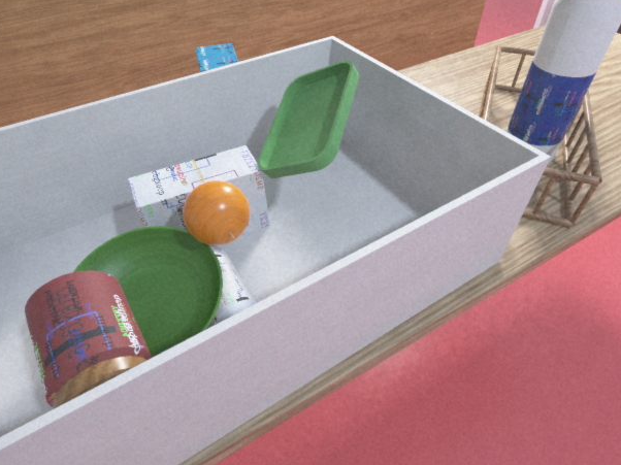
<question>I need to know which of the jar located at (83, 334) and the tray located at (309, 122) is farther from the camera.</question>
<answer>tray</answer>
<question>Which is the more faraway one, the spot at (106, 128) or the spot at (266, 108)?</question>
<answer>spot at (266, 108)</answer>
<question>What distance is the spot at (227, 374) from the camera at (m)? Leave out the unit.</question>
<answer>0.326</answer>
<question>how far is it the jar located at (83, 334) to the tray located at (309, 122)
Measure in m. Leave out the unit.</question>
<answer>0.359</answer>
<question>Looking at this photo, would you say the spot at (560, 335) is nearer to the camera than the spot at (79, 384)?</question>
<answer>No</answer>
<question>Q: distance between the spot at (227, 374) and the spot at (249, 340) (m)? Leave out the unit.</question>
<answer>0.040</answer>
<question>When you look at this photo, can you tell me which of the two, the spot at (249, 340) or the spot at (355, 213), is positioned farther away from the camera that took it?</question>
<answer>spot at (355, 213)</answer>
